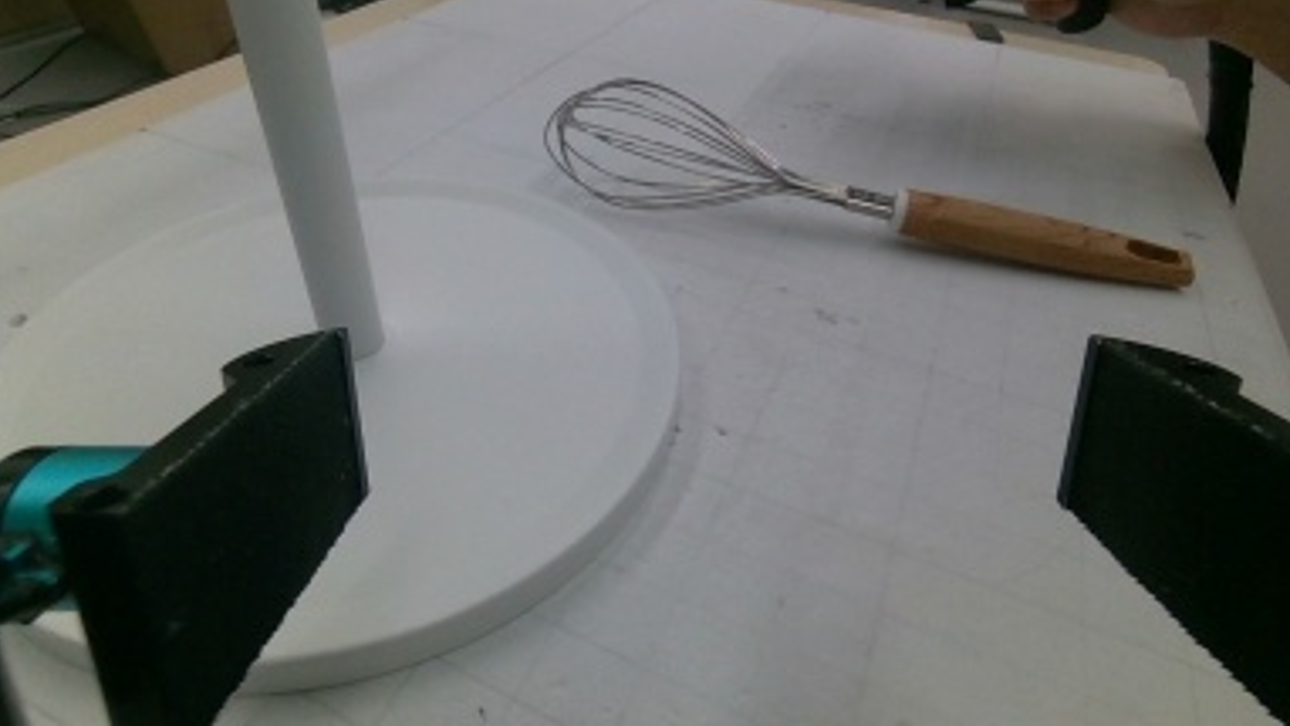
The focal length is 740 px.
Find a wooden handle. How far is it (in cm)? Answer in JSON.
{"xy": [997, 231], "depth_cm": 29.9}
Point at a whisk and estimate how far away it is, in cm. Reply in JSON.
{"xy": [639, 143], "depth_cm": 38.0}
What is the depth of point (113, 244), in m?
0.28
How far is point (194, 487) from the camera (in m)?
0.06
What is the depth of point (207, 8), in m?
1.85
